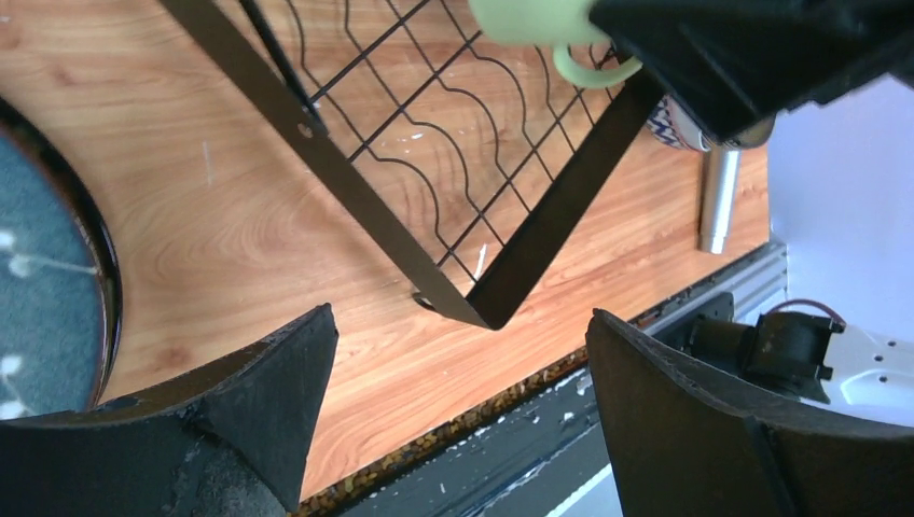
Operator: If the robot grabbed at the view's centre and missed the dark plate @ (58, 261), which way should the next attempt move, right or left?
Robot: left
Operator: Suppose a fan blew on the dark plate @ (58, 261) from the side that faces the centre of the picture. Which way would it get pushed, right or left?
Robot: left
